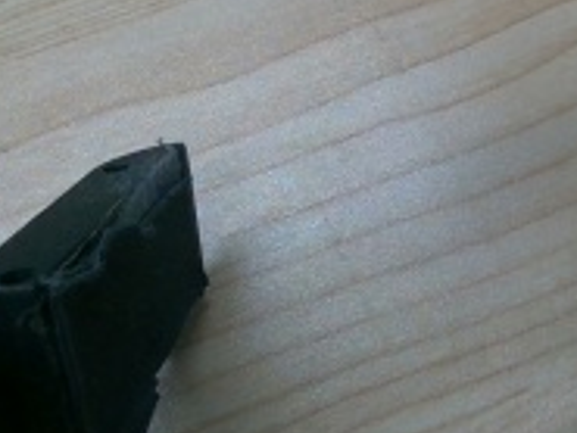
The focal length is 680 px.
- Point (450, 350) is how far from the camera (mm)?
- 97 mm
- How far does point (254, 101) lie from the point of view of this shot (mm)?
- 120 mm
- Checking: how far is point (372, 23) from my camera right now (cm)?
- 12.3 cm
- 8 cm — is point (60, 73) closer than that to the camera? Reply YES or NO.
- NO
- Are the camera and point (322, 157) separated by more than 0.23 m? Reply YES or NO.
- NO
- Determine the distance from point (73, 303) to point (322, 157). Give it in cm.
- 5.6 cm
